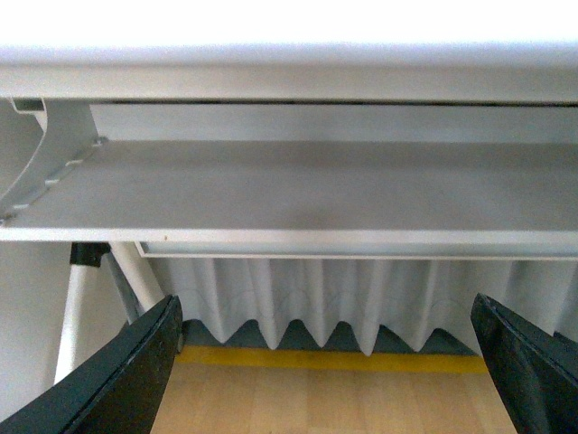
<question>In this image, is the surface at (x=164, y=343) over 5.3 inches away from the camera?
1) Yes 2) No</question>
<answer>2</answer>
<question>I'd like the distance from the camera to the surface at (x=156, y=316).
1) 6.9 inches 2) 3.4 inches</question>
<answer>2</answer>
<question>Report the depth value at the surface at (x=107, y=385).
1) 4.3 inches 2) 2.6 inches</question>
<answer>2</answer>
